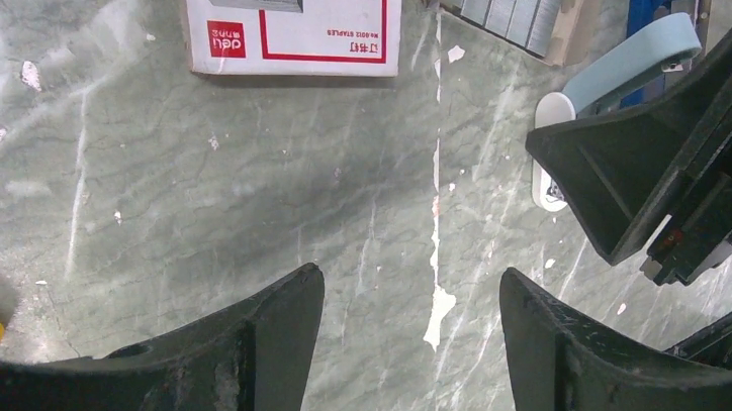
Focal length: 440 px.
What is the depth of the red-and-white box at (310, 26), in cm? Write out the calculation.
Real span ≈ 6.9 cm
Opposite edges: (185, 26), (399, 26)
Apparent span = 399 − 185 = 214 px
Depth = focal length × real span ÷ apparent span = 440 × 6.9 ÷ 214 = 14.2 cm
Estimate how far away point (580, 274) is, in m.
0.292
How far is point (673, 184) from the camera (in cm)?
15.0
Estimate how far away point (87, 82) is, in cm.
12.8
